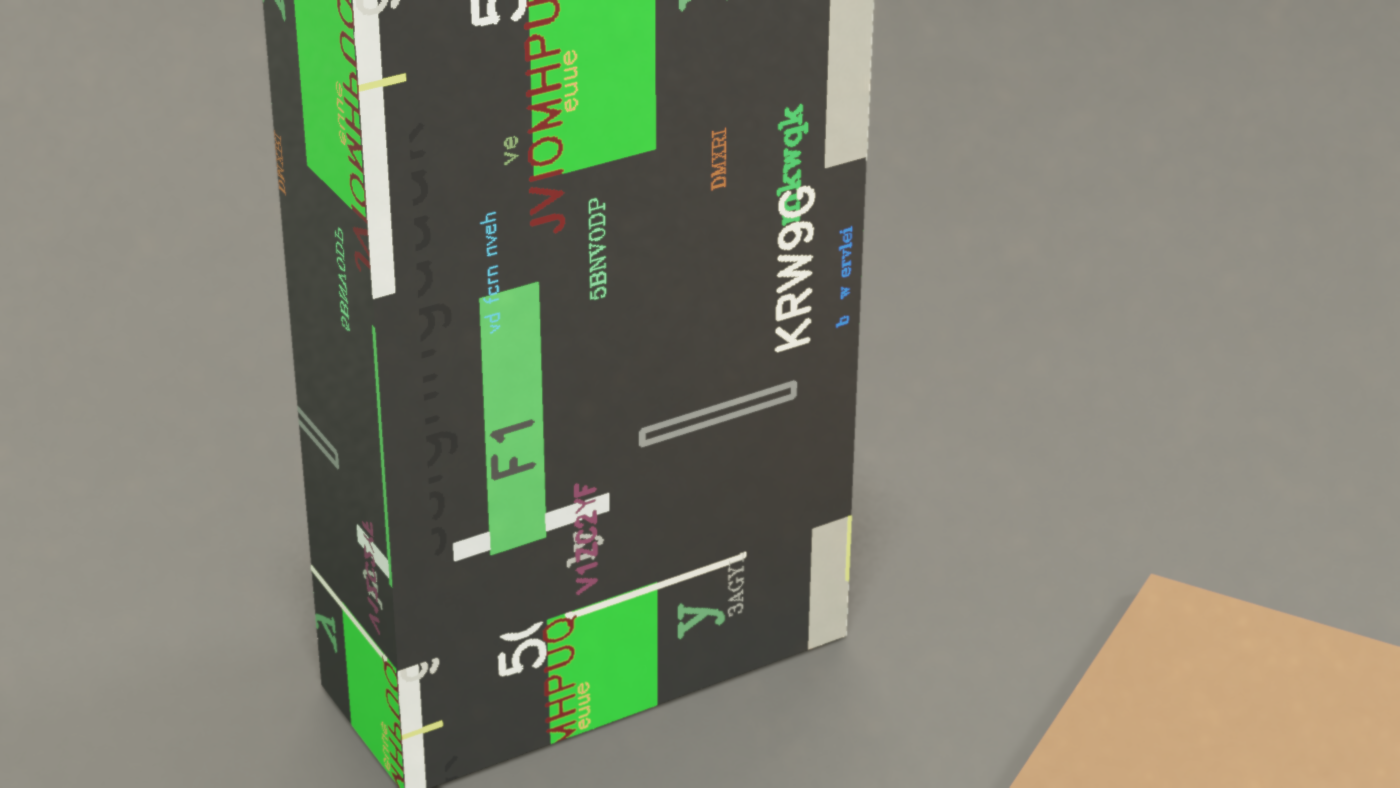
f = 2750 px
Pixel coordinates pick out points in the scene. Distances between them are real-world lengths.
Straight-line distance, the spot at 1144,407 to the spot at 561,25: 21.9 cm.
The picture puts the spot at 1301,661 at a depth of 52.0 cm.
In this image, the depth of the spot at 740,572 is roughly 50.7 cm.
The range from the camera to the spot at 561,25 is 42.9 cm.
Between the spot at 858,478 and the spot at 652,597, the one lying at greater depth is the spot at 858,478.
